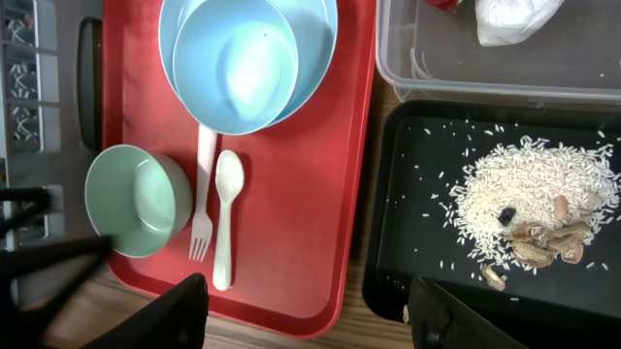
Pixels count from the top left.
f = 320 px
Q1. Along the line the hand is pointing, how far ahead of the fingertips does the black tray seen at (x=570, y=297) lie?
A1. 12.5 centimetres more.

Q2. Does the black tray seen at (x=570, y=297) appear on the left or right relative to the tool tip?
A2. The black tray seen at (x=570, y=297)? right.

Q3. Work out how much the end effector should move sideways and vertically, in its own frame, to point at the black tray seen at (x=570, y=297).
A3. Move the gripper 22.0 centimetres to the right and 13.2 centimetres down.

